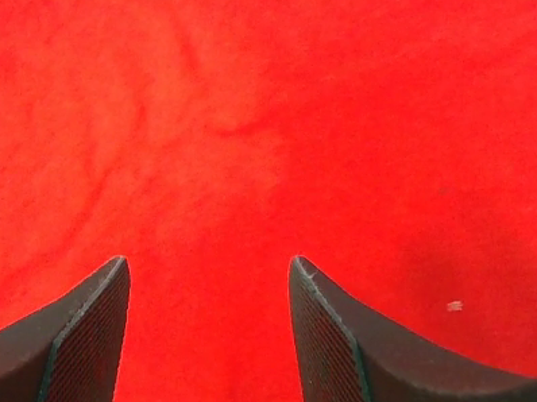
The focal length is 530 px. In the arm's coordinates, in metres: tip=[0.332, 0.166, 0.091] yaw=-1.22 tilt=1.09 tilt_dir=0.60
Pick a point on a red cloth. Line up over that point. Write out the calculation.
Red cloth: pixel (209, 77)
Spot straight below the gripper: (288, 275)
Offset right in the picture ≈ -0.034 m
Offset up in the picture ≈ 0.090 m
Picture right, in the arm's axes = (cos(yaw), sin(yaw)) = (cos(-1.22), sin(-1.22)) = (0.344, -0.939)
Picture up, in the arm's axes = (-sin(yaw), cos(yaw)) = (0.939, 0.344)
Move = offset right × picture right + offset up × picture up = -0.034 × (0.344, -0.939) + 0.090 × (0.939, 0.344) = (0.073, 0.063) m
Target = tip + move = (0.332, 0.166) + (0.073, 0.063) = (0.405, 0.229) m
Distance to move = √(0.073² + 0.063²) = 0.096 m
Lined up already (within 0.02 m)? 0.096 ≥ 0.02, so no
